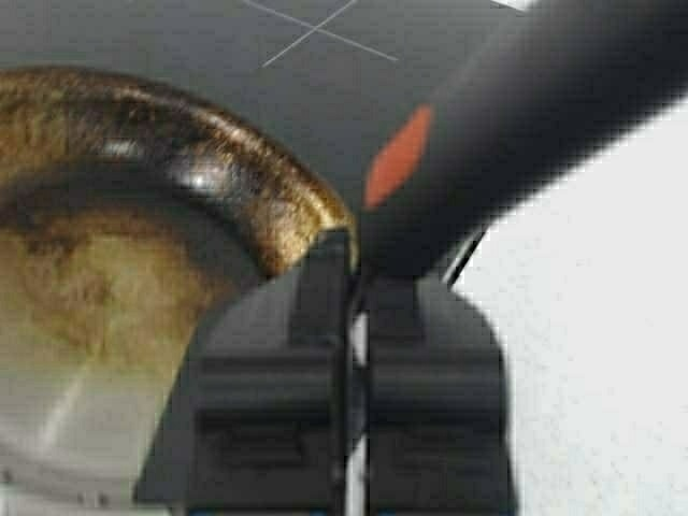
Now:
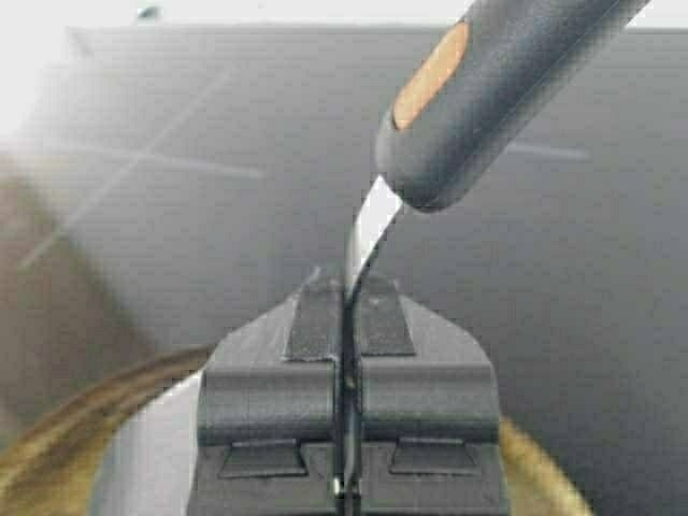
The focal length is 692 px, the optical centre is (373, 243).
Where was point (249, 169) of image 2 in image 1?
out of view
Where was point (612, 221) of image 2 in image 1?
[396, 106]
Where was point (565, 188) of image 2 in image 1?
[369, 78]
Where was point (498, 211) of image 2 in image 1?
[314, 78]
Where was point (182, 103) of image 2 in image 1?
out of view
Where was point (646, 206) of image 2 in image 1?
[422, 103]
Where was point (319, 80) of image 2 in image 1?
out of view
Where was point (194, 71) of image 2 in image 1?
out of view
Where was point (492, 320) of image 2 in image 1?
[292, 144]
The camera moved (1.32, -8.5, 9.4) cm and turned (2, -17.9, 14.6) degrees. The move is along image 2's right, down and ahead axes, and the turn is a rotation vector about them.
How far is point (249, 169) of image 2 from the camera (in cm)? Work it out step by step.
Same point in image 1: out of view, so can't triangulate
Depth: about 47.2 cm
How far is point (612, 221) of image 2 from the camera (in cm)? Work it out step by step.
Same point in image 1: (396, 106)
Lens distortion: small
With the camera's turn undone = (396, 106) rotated by (-2, 17.9, -14.6) degrees = (584, 94)
Disparity in y = 94 - 221 = -127 px
Pixels from centre = 94 - 243 = -149 px
Depth = (focal length * move down - pixels from centre * move ahead) / disparity = (692 * (-8.5) - (-149) * 9.4) / (-127) = (-5882 - (-1400.6)) / (-127) = -4481.4 / (-127) = 35.3 cm
